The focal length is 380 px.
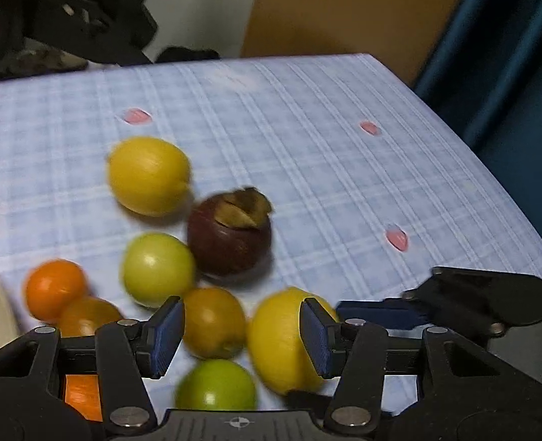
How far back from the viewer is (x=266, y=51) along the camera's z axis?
599mm

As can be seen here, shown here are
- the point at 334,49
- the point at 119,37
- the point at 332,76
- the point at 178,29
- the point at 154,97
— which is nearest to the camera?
the point at 154,97

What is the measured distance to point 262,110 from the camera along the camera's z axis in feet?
1.16

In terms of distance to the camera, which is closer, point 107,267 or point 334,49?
point 107,267

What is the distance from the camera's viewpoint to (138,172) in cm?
21.7

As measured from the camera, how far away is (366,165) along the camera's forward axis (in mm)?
340

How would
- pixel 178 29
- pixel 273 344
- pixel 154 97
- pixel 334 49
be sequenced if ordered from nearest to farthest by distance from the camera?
pixel 273 344 < pixel 154 97 < pixel 334 49 < pixel 178 29

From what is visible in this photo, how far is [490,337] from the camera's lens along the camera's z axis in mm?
147

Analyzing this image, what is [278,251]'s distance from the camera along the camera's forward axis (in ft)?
0.83

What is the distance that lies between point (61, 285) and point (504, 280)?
0.23 m

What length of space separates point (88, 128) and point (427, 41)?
0.57 meters

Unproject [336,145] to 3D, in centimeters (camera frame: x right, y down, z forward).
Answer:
(6.3, -7.0, 34.6)

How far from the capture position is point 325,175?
31.5cm

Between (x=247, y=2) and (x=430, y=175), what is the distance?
0.97 meters

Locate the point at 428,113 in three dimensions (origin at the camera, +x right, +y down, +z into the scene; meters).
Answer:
(0.211, -0.140, 0.454)

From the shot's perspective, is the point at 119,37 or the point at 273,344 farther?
the point at 119,37

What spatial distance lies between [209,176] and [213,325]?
133 millimetres

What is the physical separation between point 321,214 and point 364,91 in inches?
8.97

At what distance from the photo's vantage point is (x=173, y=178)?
0.23 metres

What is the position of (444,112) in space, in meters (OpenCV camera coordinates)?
(0.324, -0.198, 0.627)

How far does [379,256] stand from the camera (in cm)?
27.5

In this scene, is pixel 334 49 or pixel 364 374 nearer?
pixel 364 374

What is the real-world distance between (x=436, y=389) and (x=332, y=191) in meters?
0.25
